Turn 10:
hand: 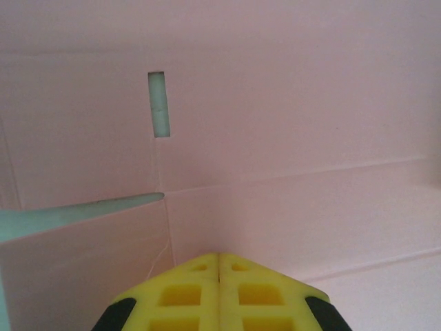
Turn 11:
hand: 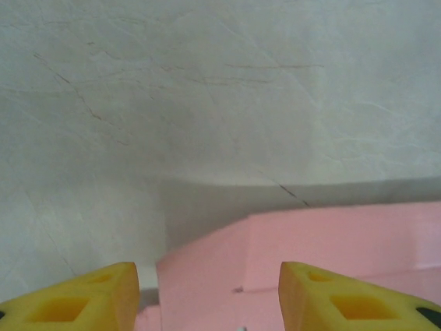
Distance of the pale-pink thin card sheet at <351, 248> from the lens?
6.1 in
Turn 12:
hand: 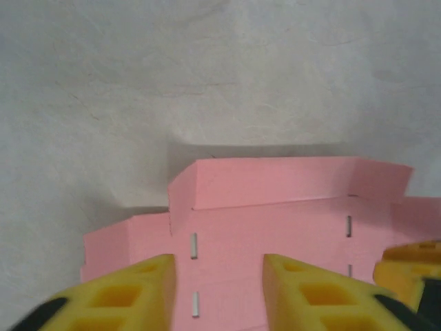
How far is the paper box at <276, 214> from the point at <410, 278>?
3.8 in
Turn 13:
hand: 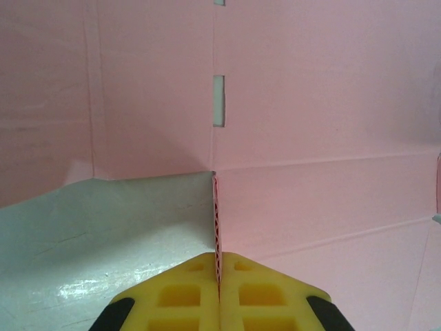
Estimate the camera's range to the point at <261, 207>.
4.9 in
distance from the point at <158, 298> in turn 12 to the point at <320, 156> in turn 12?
8.0 in
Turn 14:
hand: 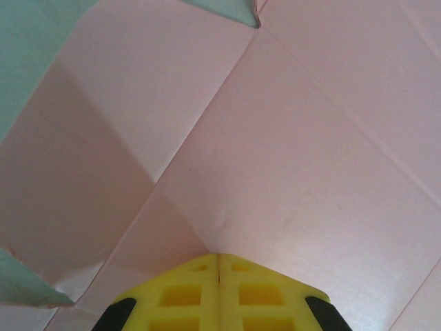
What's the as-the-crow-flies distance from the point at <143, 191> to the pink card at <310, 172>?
2.3 in
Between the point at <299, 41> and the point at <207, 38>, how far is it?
1.2 in
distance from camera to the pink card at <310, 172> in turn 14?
3.9 in
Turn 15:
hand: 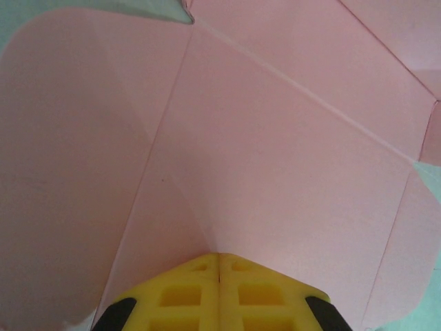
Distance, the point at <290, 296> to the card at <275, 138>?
2.1 in
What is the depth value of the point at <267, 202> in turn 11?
5.7 in
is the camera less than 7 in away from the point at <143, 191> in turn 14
yes
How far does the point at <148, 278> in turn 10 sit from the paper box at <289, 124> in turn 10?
2.9 in
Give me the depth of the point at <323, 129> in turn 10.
3.9 in
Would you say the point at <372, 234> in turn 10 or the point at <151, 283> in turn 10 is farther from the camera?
the point at <372, 234> in turn 10
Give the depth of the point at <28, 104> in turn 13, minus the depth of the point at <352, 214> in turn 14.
-1.0 in
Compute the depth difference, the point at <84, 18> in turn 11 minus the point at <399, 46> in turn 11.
-1.4 in
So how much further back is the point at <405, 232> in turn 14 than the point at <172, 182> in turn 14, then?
1.5 in
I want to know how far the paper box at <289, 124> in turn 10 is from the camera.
3.7 in
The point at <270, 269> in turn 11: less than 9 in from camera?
yes
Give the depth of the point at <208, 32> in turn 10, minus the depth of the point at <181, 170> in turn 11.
-1.9 in
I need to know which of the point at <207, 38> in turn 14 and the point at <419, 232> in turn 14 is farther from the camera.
the point at <419, 232> in turn 14
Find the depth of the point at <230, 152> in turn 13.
4.5 in
